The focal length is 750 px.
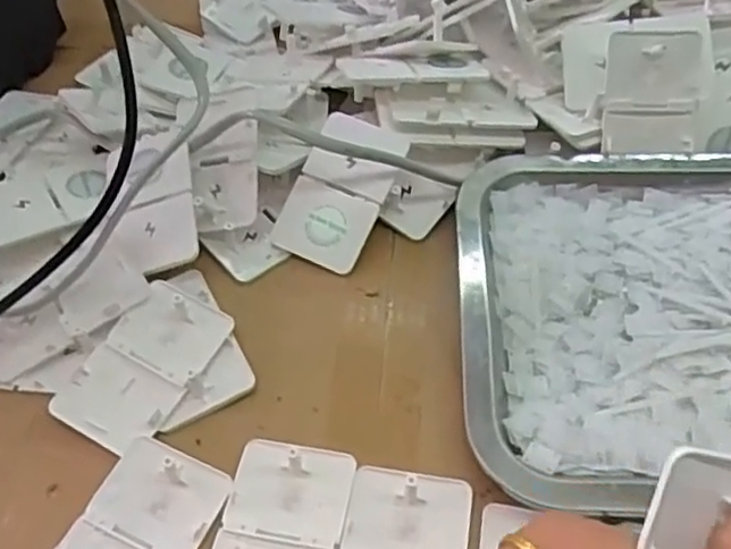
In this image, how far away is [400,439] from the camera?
35.3 centimetres

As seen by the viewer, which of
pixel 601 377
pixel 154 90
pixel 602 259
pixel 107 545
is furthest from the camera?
pixel 154 90

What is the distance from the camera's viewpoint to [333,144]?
1.322 feet

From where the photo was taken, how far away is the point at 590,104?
44.5 cm

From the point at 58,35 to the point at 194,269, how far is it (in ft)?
0.901

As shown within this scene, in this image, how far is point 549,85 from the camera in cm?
46.5

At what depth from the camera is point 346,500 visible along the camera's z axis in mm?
331

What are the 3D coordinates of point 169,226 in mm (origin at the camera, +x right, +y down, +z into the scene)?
(-108, -27, 415)

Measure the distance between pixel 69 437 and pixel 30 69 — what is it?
32.0cm

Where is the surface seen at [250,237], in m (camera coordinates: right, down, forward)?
(-0.067, -0.022, 0.439)

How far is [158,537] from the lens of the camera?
321 millimetres

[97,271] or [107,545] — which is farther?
[97,271]

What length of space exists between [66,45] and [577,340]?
1.469 ft

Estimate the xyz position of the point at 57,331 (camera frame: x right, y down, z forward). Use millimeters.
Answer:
(-158, 29, 386)

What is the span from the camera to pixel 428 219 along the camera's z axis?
1.443 ft

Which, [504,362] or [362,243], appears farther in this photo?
[362,243]

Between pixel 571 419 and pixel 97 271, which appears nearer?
pixel 571 419

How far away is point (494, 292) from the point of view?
38.6cm

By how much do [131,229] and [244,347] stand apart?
9.5 cm

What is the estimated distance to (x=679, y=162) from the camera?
43.3cm

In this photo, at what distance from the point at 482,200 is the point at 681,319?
0.401 feet

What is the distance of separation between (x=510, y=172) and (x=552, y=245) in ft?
0.174

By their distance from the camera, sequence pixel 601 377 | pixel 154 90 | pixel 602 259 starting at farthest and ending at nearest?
pixel 154 90 > pixel 602 259 > pixel 601 377
